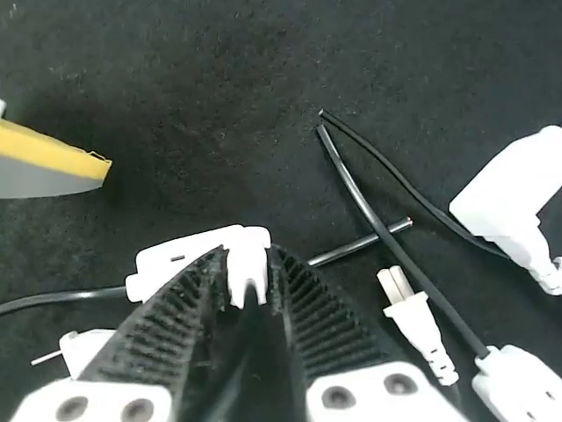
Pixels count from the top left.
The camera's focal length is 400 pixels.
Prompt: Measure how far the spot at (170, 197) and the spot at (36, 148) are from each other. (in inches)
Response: Around 2.5 inches.

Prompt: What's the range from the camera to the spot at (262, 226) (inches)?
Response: Around 7.5 inches.

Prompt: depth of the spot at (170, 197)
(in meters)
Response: Around 0.193 meters.

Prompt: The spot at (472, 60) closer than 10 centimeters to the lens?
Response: No.

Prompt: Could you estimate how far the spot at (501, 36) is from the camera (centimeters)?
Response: Around 20.0 centimeters.

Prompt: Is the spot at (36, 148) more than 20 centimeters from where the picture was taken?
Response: No.

